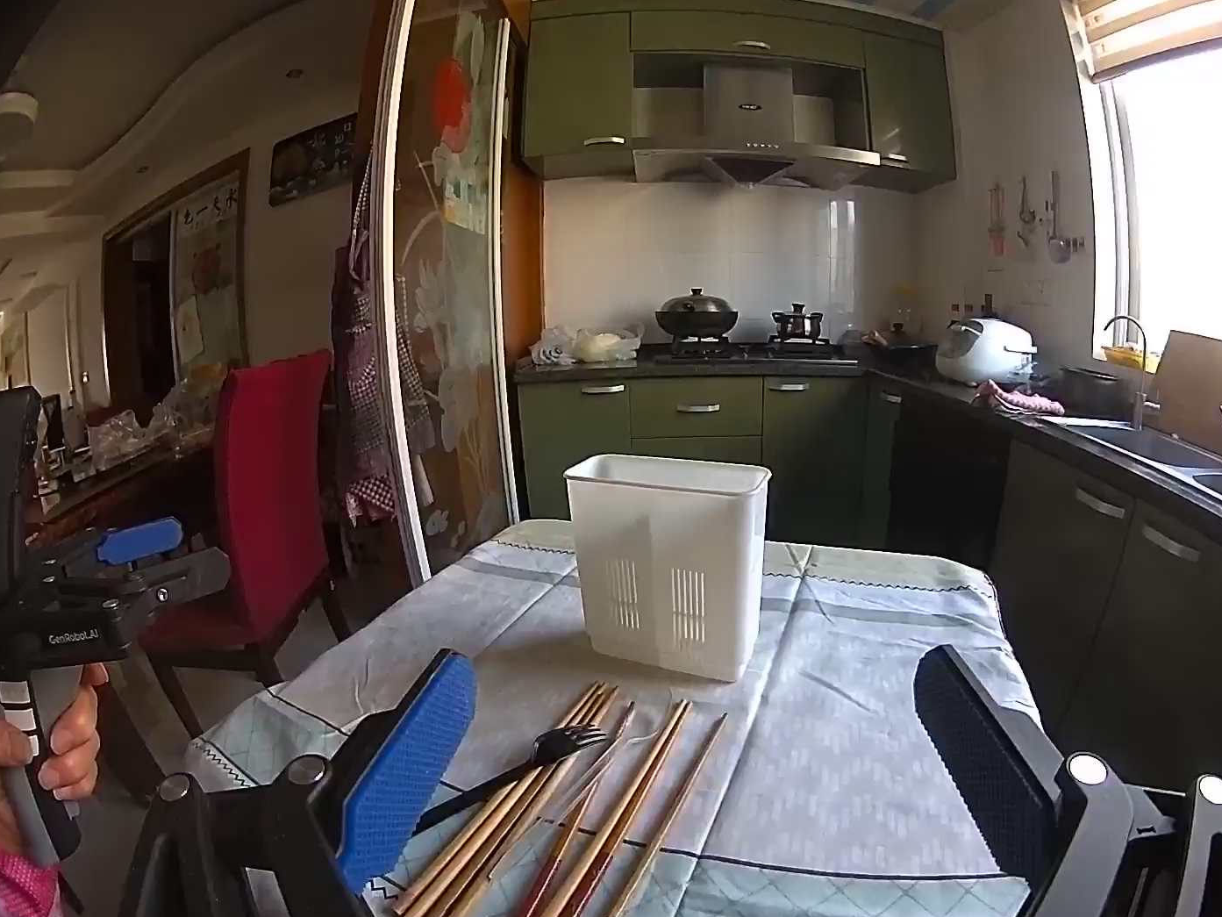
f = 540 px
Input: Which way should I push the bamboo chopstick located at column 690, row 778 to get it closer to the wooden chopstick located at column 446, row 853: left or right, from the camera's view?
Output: left
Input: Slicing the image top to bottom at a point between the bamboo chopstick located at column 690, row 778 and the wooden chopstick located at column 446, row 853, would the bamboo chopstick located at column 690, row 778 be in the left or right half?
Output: right
